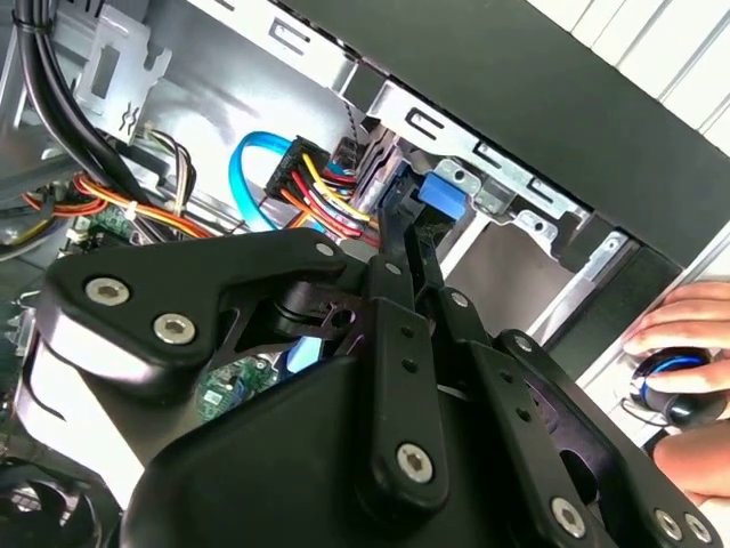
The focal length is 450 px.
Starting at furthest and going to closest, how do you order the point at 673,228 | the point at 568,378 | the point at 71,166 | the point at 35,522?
the point at 35,522 > the point at 71,166 > the point at 673,228 > the point at 568,378

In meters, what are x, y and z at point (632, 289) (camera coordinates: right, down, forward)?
(0.095, 0.006, 0.158)

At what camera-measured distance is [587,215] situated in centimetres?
15.3

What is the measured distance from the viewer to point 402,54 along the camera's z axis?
0.128 m

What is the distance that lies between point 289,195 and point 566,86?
98 mm

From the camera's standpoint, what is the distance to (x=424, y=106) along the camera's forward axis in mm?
137

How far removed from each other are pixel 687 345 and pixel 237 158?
352 mm

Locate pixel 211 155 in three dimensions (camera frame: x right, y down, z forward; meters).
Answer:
(-0.105, -0.080, 0.311)

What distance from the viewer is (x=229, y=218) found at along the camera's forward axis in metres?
0.331

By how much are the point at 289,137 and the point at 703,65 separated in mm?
273

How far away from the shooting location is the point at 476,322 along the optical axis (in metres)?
0.119

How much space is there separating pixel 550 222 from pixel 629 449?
0.091 metres

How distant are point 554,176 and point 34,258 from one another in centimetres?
36.2

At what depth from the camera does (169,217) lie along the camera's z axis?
8.90 inches

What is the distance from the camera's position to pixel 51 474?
341mm

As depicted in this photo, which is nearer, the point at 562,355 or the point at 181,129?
the point at 562,355

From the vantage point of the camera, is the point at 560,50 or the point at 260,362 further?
the point at 260,362

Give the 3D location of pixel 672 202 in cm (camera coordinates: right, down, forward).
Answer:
(10.1, -2.2, 14.6)

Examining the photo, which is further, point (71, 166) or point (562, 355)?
point (71, 166)

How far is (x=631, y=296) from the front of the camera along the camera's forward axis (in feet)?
0.521

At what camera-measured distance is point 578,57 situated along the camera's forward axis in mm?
128

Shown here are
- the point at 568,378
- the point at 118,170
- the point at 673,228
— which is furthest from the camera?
the point at 118,170
